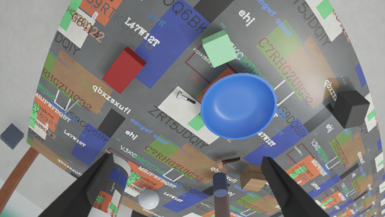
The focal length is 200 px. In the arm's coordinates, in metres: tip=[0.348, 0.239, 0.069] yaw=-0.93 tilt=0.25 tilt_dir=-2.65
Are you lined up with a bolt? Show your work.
Bolt: at (185, 98)
Going straight down, the gripper lands at: (194, 69)
Offset right in the picture ≈ -0.010 m
Offset up in the picture ≈ -0.034 m
Picture right, in the arm's axes = (cos(yaw), sin(yaw)) = (cos(-0.93), sin(-0.93)) = (0.598, -0.802)
Picture up, in the arm's axes = (-sin(yaw), cos(yaw)) = (0.802, 0.598)
Move = offset right × picture right + offset up × picture up = -0.010 × (0.598, -0.802) + (-0.034) × (0.802, 0.598) = (-0.033, -0.012) m
Goal = tip + move = (0.348, 0.239) + (-0.033, -0.012) = (0.315, 0.227) m
Distance to move = √((-0.033)² + (-0.012)²) = 0.035 m
Lined up (within 0.02 m)? 0.035 ≥ 0.02, so no
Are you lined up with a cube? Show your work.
Cube: at (219, 48)
Going straight down, the gripper lands at: (194, 69)
Offset right in the picture ≈ 0.023 m
Offset up in the picture ≈ 0.034 m
Picture right, in the arm's axes = (cos(yaw), sin(yaw)) = (cos(-0.93), sin(-0.93)) = (0.598, -0.802)
Picture up, in the arm's axes = (-sin(yaw), cos(yaw)) = (0.802, 0.598)
Move = offset right × picture right + offset up × picture up = 0.023 × (0.598, -0.802) + 0.034 × (0.802, 0.598) = (0.041, 0.002) m
Goal = tip + move = (0.348, 0.239) + (0.041, 0.002) = (0.389, 0.241) m
Distance to move = √(0.041² + 0.002²) = 0.041 m
Lined up (within 0.02 m)? 0.041 ≥ 0.02, so no
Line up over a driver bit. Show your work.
Driver bit: at (73, 105)
Going straight down, the gripper lands at: (194, 69)
Offset right in the picture ≈ -0.175 m
Offset up in the picture ≈ -0.054 m
Picture right, in the arm's axes = (cos(yaw), sin(yaw)) = (cos(-0.93), sin(-0.93)) = (0.598, -0.802)
Picture up, in the arm's axes = (-sin(yaw), cos(yaw)) = (0.802, 0.598)
Move = offset right × picture right + offset up × picture up = -0.175 × (0.598, -0.802) + (-0.054) × (0.802, 0.598) = (-0.148, 0.108) m
Goal = tip + move = (0.348, 0.239) + (-0.148, 0.108) = (0.200, 0.347) m
Distance to move = √((-0.148)² + 0.108²) = 0.183 m
Lined up to begin with (within 0.02 m)? 0.183 ≥ 0.02, so no
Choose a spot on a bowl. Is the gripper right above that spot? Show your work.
Bowl: at (238, 106)
Going straight down, the gripper lands at: (194, 69)
Offset right in the picture ≈ 0.057 m
Offset up in the picture ≈ -0.044 m
Picture right, in the arm's axes = (cos(yaw), sin(yaw)) = (cos(-0.93), sin(-0.93)) = (0.598, -0.802)
Picture up, in the arm's axes = (-sin(yaw), cos(yaw)) = (0.802, 0.598)
Move = offset right × picture right + offset up × picture up = 0.057 × (0.598, -0.802) + (-0.044) × (0.802, 0.598) = (-0.001, -0.072) m
Goal = tip + move = (0.348, 0.239) + (-0.001, -0.072) = (0.347, 0.167) m
Distance to move = √((-0.001)² + (-0.072)²) = 0.072 m
Lined up (within 0.02 m)? 0.072 ≥ 0.02, so no
